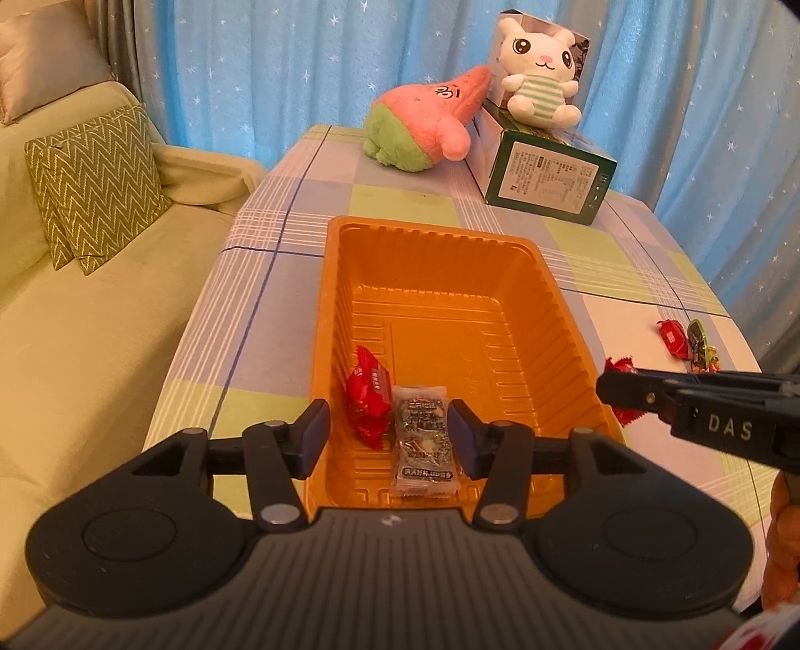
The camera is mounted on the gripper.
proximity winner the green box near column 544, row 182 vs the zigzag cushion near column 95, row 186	The green box.
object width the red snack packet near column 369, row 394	3 centimeters.
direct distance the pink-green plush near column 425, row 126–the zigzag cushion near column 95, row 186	85 centimeters.
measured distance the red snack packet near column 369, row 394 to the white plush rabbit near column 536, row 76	50 centimeters.
